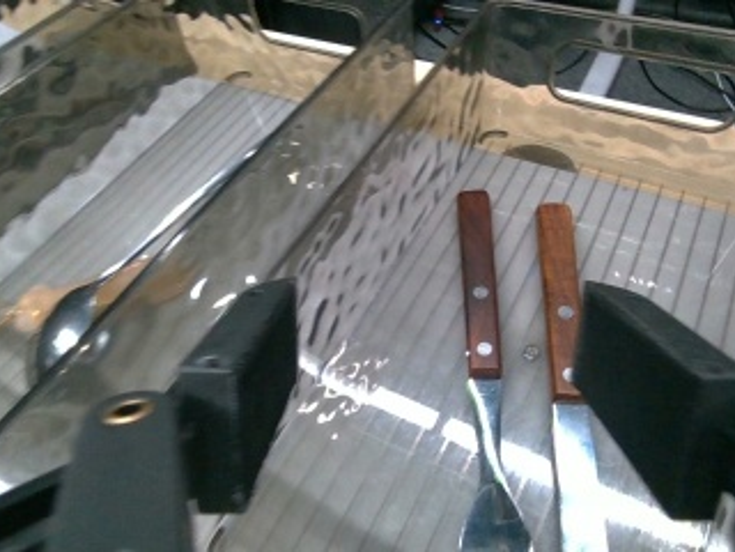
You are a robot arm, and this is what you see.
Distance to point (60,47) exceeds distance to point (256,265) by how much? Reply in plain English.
About 6.8 cm.
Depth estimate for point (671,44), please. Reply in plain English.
20.3 cm or so.
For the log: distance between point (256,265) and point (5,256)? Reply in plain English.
~16.0 cm
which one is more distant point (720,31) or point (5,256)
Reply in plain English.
I'd go with point (5,256).
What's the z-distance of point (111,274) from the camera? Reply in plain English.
Approximately 24.1 cm.
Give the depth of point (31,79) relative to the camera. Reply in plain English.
Estimated at 25.6 cm.
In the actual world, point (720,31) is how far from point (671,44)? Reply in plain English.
~1.7 cm
